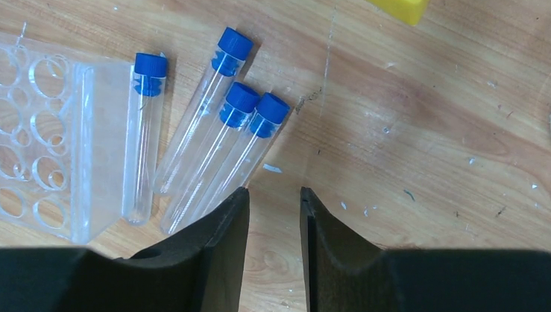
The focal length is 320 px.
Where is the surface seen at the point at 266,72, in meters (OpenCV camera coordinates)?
(-0.004, -0.036, 0.139)

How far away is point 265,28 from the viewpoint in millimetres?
134

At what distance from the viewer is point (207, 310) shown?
73 millimetres

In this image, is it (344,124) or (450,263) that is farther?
(344,124)

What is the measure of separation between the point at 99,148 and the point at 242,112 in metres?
0.06

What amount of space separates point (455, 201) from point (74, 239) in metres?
0.17

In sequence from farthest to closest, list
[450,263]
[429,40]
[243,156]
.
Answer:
[243,156] > [429,40] > [450,263]

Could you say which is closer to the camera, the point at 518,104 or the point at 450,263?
the point at 450,263

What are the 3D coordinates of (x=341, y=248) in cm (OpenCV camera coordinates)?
(1.6, 2.3, 7.8)

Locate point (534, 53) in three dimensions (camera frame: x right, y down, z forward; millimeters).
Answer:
(102, -40, 120)

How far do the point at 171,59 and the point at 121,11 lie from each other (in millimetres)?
29

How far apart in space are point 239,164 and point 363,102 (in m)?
0.06

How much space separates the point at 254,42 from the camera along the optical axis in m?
0.14

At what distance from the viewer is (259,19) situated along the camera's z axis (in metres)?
0.13

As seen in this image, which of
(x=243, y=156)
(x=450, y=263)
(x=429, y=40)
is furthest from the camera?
(x=243, y=156)

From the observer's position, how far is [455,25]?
0.12 meters

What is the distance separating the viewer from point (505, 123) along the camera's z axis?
0.13 metres

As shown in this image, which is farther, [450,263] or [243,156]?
[243,156]

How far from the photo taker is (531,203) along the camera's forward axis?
137 mm

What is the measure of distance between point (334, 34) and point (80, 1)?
11.2 centimetres

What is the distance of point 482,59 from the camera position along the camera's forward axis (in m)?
0.12

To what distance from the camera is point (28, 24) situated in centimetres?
14.9

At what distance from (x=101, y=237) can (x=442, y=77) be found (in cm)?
18.8
